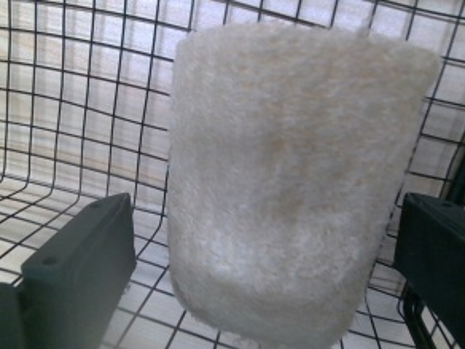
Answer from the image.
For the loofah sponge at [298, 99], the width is 5.3 centimetres.
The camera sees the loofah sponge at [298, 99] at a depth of 6.7 centimetres.
